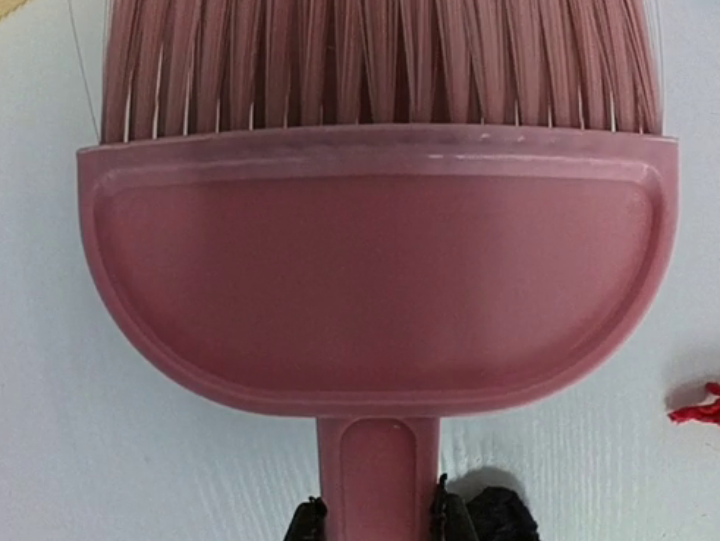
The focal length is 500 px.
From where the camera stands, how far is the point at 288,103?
90 mm

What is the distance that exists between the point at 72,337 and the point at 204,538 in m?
0.091

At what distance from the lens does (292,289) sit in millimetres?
89

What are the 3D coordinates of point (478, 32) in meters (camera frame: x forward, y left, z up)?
(0.086, -0.022, 0.045)

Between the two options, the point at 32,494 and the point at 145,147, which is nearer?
the point at 145,147

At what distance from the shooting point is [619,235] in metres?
0.084

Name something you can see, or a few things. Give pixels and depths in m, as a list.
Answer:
- pink brush (374,267): 0.087 m
- black scrap (508,538): 0.144 m

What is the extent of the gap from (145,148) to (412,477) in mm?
79

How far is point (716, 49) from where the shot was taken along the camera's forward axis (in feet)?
0.485

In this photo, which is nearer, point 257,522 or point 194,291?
point 194,291

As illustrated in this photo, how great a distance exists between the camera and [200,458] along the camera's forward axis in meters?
0.166

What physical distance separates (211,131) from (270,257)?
0.027m

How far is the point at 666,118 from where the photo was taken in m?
0.151

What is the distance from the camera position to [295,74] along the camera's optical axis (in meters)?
0.089

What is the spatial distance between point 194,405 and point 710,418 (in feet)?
0.600

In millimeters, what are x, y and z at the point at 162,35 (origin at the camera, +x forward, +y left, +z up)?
(90, 41, 48)

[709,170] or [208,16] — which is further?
[709,170]

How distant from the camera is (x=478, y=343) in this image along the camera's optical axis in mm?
85
